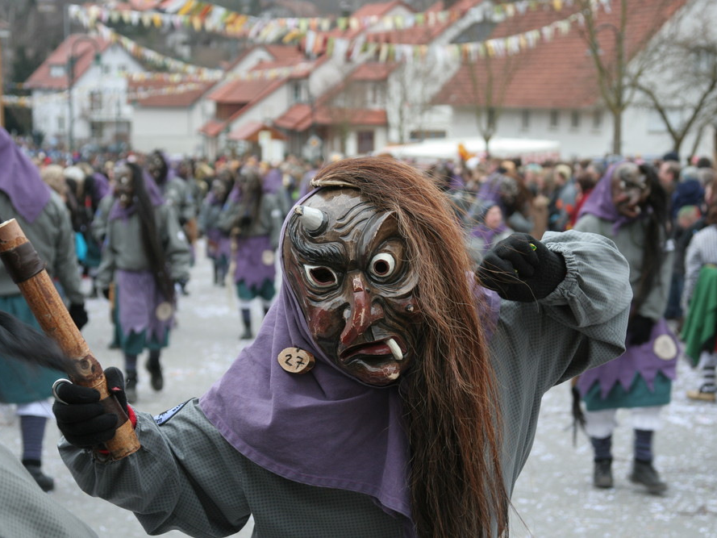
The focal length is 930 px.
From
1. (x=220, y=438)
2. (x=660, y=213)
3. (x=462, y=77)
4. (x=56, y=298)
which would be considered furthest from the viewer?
(x=462, y=77)

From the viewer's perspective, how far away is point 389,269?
191 centimetres

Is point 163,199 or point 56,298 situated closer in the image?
point 56,298

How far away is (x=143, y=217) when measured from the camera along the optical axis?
711 centimetres

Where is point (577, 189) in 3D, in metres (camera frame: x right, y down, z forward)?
(2.60, -0.95, 11.01)

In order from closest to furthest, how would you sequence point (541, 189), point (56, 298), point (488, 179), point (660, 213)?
point (56, 298) < point (660, 213) < point (488, 179) < point (541, 189)

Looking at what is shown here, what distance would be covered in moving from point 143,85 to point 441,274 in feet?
143

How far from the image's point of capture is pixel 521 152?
25.4 meters

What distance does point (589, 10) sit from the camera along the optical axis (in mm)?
17261

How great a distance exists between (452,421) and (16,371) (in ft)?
2.79

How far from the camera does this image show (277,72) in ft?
76.3

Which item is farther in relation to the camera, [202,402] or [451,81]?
[451,81]

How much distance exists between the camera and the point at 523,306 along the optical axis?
226 centimetres

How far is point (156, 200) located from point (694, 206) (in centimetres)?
558

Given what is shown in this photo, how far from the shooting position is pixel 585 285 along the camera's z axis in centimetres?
220

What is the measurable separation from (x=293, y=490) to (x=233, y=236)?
8014 mm

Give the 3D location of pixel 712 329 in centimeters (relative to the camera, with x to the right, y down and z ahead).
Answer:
(269, 46, 703)

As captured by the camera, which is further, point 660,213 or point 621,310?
point 660,213

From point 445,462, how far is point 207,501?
549mm

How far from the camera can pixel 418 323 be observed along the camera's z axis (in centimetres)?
192

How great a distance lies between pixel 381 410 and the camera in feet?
6.75

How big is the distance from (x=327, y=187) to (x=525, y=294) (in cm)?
52

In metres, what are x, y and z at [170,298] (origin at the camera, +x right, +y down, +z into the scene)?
(-1.46, 0.23, 7.24)
